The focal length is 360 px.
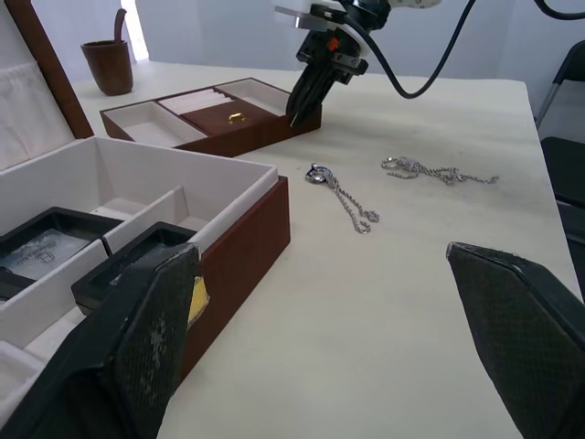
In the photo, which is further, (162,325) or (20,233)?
(20,233)

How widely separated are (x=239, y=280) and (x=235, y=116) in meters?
0.29

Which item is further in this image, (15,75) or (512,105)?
(512,105)

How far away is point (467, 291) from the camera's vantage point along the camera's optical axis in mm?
92

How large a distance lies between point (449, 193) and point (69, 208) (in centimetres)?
30.3

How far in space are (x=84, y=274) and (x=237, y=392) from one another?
0.12 metres

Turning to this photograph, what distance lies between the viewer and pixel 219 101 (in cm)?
50.0

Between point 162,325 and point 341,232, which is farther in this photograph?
point 341,232

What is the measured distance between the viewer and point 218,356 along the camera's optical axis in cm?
17.8

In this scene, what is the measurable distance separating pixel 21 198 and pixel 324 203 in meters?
0.22

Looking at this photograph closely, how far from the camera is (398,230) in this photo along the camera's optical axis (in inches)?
10.21

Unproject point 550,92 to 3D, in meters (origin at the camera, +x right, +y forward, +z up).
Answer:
(0.831, 1.139, 0.402)

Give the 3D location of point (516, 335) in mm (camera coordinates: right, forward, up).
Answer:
(46, 72, -24)

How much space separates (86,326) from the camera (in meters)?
0.06

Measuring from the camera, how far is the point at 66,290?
19.6 cm

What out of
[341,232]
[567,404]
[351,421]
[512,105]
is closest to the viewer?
[567,404]

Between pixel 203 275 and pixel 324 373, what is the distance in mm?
73

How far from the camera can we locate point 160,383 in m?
0.07

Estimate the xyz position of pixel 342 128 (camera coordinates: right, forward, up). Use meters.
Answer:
(0.061, 0.436, 0.109)

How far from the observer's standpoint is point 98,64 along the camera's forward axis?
1.908 ft

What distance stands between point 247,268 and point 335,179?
0.14m

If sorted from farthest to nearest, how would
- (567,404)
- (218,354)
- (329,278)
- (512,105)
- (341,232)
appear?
1. (512,105)
2. (341,232)
3. (329,278)
4. (218,354)
5. (567,404)

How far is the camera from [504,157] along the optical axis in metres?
0.35
